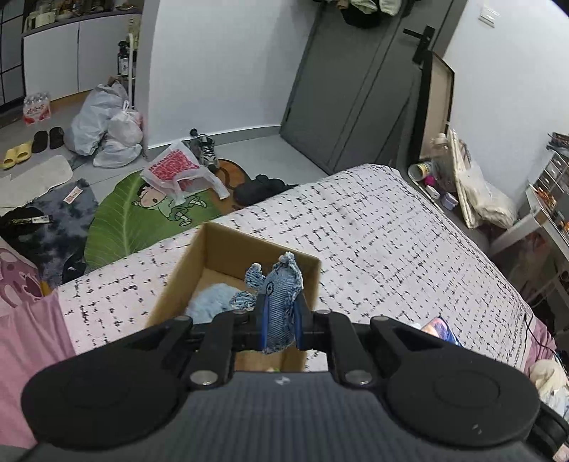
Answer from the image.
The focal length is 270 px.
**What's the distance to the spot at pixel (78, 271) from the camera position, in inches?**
About 27.2 in.

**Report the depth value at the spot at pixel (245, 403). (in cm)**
About 5.2 cm.

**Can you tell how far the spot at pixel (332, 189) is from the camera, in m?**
About 0.565 m.

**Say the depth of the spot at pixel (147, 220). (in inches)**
About 36.8 in.

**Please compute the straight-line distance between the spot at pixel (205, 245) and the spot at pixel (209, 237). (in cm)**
About 1.5 cm.

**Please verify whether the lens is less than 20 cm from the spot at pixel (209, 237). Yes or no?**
No.

